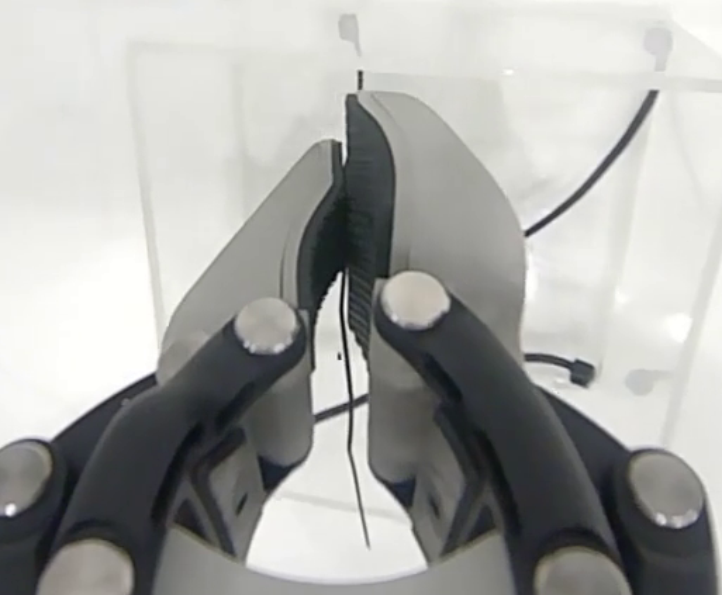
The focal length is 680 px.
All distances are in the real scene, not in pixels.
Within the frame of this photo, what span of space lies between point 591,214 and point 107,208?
0.378ft

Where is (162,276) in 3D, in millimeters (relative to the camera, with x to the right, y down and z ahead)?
(-50, -5, 176)

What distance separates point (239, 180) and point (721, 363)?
11.5cm

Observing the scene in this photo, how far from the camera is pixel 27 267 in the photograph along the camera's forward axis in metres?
0.183

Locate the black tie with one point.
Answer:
(600,173)

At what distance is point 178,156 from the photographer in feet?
0.512

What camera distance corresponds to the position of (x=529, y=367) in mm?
171

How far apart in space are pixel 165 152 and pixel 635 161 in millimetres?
104

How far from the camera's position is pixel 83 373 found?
20.0 cm

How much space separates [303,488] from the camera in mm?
210

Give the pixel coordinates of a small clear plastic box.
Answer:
(712, 215)

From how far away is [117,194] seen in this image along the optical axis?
0.541 feet

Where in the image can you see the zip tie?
(352,402)

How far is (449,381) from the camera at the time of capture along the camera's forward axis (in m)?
0.077

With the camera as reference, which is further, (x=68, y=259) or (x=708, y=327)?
(x=68, y=259)

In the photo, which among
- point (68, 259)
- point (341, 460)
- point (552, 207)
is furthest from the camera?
point (341, 460)

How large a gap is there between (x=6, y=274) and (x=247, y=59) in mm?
99

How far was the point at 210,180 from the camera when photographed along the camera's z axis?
158 millimetres

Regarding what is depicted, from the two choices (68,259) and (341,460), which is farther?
(341,460)

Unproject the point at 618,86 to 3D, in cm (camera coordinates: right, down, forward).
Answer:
(5.2, -4.1, 13.0)
